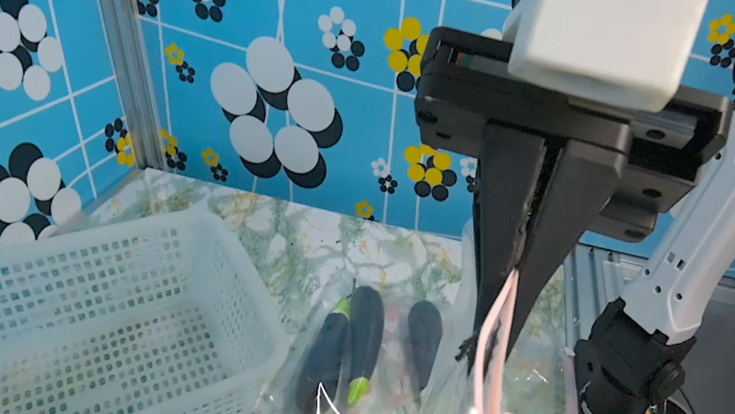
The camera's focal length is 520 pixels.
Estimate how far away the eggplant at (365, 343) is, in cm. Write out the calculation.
Physical size ≈ 13.5 cm
Edge pixels: (364, 396), (367, 287)
Size in pixels = √((367 - 364)² + (396 - 287)²) = 109 px
Depth = focal length · physical size / size in pixels = 520 · 13.5 / 109 = 64.4 cm
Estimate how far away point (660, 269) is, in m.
0.470
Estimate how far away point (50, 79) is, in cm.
71.7
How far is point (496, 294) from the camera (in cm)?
16.5
